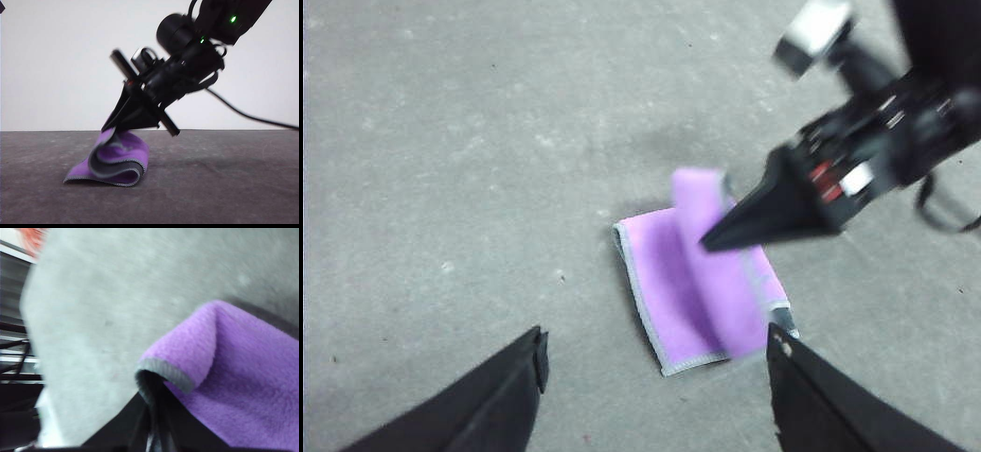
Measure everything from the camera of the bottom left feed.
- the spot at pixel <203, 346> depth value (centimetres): 11
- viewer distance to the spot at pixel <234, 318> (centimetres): 13
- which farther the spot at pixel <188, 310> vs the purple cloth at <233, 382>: spot at pixel <188, 310>
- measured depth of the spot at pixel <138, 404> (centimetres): 10
